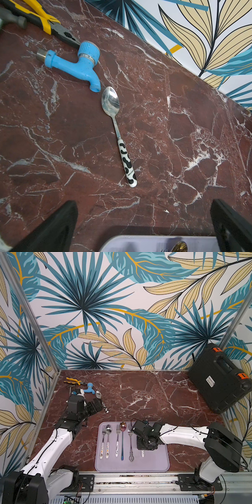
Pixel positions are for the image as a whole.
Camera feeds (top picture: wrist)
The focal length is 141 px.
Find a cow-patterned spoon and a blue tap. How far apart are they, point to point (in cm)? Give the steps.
Cow-patterned spoon: pixel (117, 135), depth ≈ 27.0 cm
Blue tap: pixel (77, 63), depth ≈ 25.9 cm
Offset in the image plane ≈ 14.3 cm
Depth offset = 27.0 − 25.9 = 1.1 cm
Straight-line distance = √(offset in the image plane² + depth offset²) = √(14.3² + 1.1²) = 14.3 cm
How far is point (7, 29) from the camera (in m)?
0.237
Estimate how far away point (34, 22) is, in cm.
25.6
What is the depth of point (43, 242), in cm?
6.5
